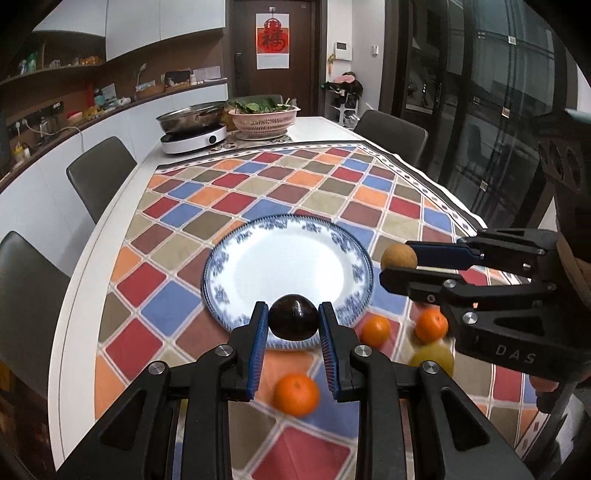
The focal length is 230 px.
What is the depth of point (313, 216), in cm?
35.6
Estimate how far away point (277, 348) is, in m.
0.206
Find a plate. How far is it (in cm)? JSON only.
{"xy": [272, 257], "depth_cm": 30.8}
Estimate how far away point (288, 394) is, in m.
0.157
